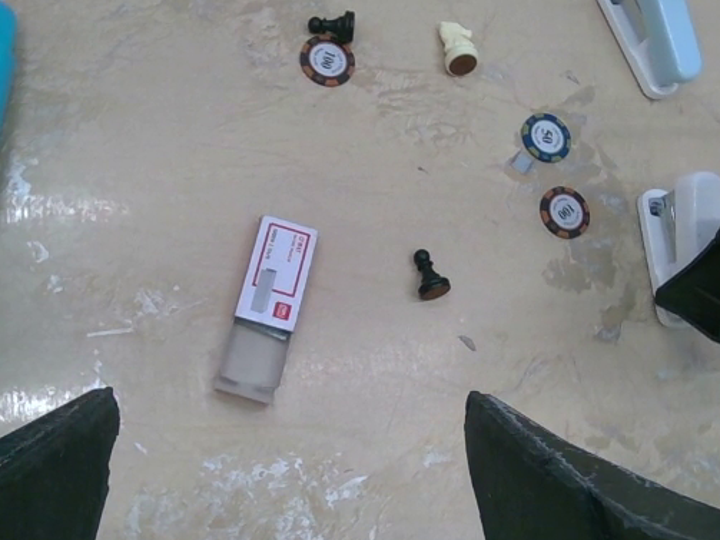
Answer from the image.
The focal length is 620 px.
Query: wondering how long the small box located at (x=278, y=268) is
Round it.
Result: 11 centimetres
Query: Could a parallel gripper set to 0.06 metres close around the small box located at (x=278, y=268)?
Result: Yes
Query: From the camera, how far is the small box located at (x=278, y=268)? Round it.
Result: 38 centimetres
